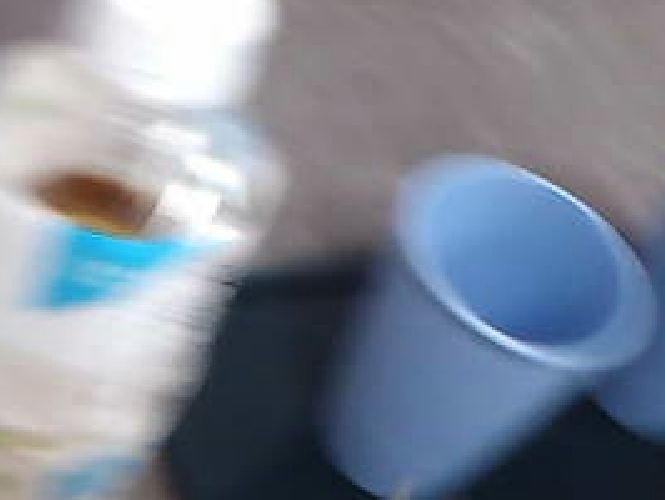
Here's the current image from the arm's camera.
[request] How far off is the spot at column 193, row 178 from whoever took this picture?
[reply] 234 millimeters
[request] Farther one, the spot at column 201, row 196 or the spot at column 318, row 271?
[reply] the spot at column 318, row 271
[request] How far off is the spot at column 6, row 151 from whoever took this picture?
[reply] 225 millimeters
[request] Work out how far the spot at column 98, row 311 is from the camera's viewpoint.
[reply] 237 millimeters
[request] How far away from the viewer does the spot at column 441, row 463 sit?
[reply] 382 millimeters
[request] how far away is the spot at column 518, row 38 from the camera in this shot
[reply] 646 millimeters
